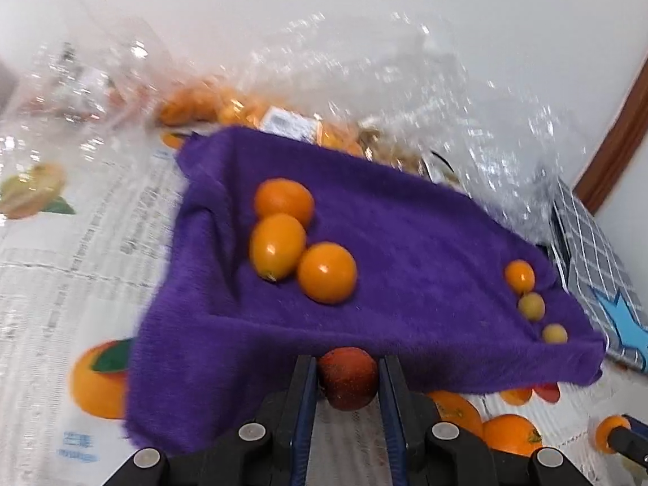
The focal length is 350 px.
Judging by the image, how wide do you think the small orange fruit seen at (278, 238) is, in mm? 31
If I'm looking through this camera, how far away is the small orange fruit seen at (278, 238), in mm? 190
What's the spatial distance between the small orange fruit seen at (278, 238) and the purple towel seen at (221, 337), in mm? 80
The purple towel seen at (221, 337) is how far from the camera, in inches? 4.9
